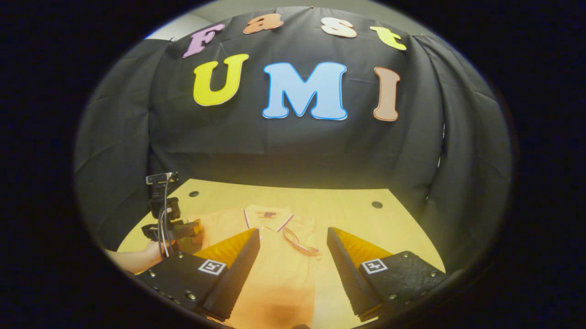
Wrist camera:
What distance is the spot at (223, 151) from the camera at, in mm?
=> The spot at (223, 151) sits about 632 mm away.
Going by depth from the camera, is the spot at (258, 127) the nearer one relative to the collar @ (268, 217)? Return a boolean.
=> False
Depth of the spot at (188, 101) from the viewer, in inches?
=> Around 21.5 in.
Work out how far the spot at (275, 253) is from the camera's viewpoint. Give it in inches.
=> Around 13.0 in.
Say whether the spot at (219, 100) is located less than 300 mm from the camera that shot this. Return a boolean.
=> False
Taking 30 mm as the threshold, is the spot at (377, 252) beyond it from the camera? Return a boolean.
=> True
